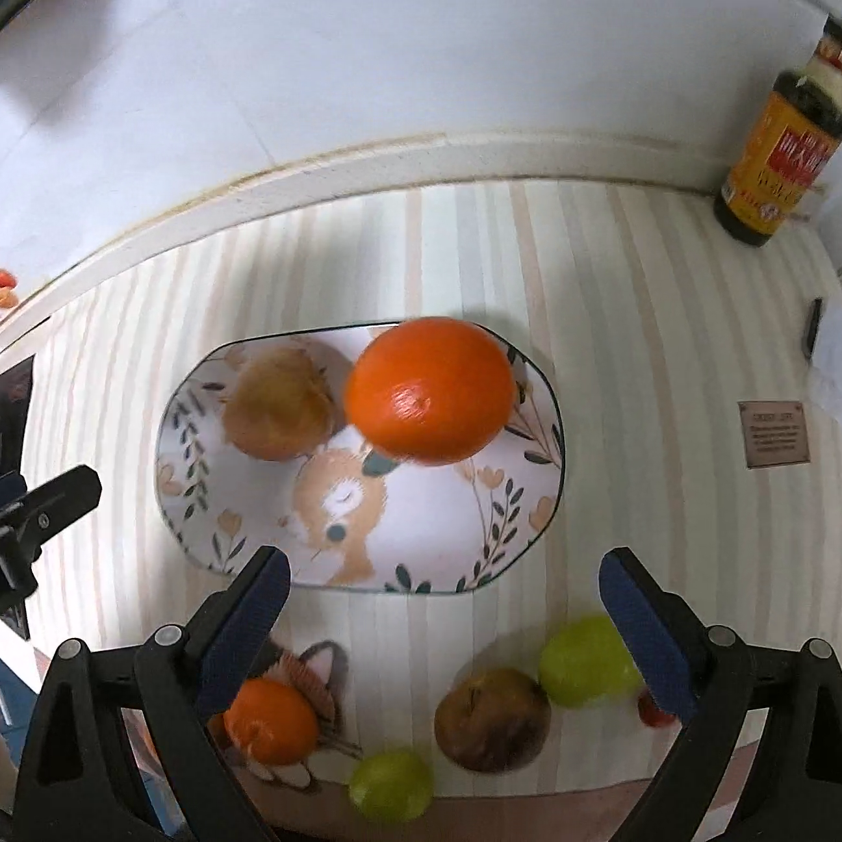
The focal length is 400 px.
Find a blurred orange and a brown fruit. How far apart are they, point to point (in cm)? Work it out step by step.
Blurred orange: pixel (433, 390), depth ≈ 17.4 cm
Brown fruit: pixel (491, 719), depth ≈ 16.3 cm
Offset across the image ≈ 16.2 cm
Depth offset = 17.4 - 16.3 = 1.1 cm
Distance = sqrt(offset across the image^2 + depth offset^2) = sqrt(16.2^2 + 1.1^2) = 16.2 cm
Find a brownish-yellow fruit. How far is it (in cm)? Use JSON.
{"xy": [280, 410], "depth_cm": 19.2}
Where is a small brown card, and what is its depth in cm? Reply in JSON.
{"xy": [774, 433], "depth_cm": 22.2}
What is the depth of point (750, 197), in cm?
20.6
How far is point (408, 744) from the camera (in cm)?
21.1
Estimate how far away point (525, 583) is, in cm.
22.6
